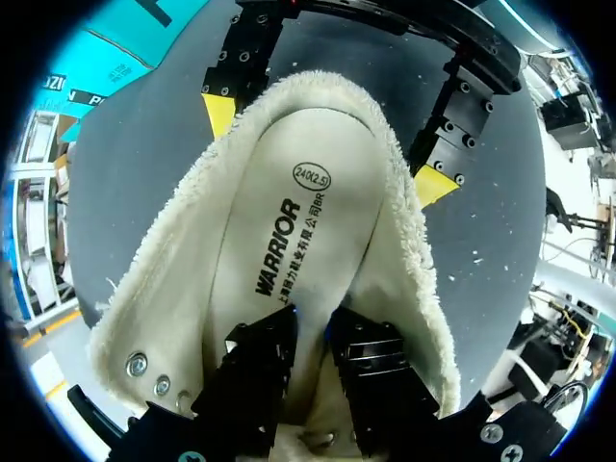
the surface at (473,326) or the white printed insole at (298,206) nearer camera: white printed insole at (298,206)
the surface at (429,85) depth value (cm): 10
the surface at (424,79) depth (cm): 9
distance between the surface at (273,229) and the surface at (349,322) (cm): 5
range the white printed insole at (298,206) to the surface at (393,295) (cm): 6
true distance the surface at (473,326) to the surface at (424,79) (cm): 20
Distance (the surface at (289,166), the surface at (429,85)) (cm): 12
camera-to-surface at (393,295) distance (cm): 8
